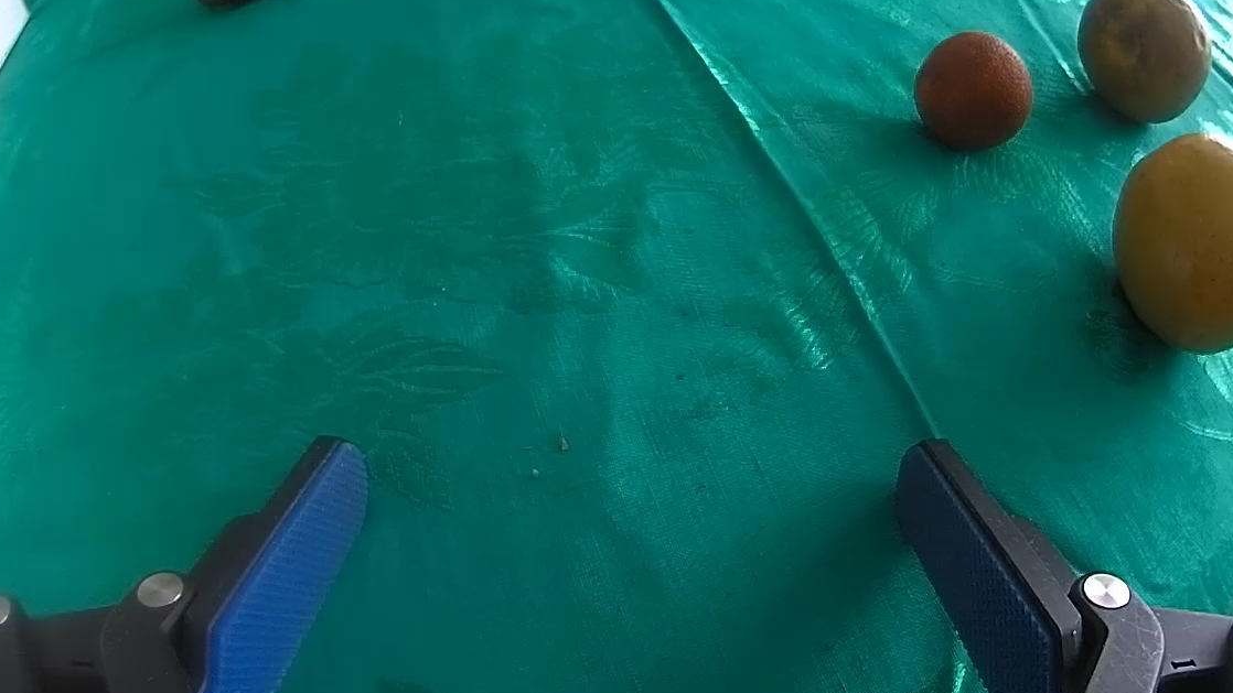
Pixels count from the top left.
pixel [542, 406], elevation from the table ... 0.0 centimetres
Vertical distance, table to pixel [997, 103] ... 1.9 centimetres
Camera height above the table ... 11.4 centimetres
